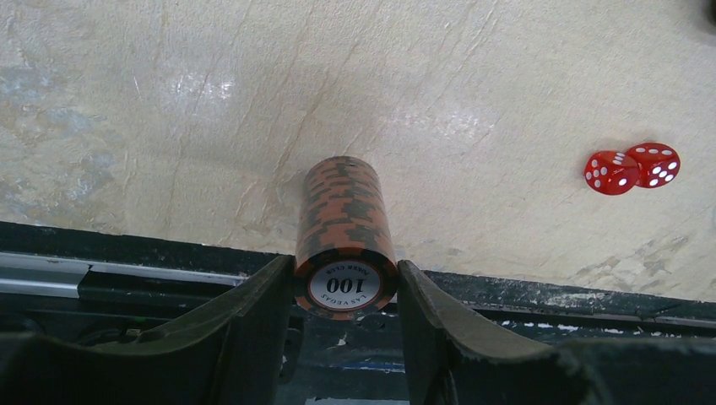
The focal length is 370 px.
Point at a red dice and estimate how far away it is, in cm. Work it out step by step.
Location: (657, 159)
Edge pixels: (648, 143), (662, 185)
Apparent size = √((662 − 648)² + (185 − 143)²) = 44 px
Physical size ≈ 2.3 cm
Distance = focal length × physical size / apparent size = 370 × 2.3 / 44 = 19.3 cm
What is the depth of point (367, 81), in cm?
15.7
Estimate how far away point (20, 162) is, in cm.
16.2
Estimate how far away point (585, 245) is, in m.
0.236
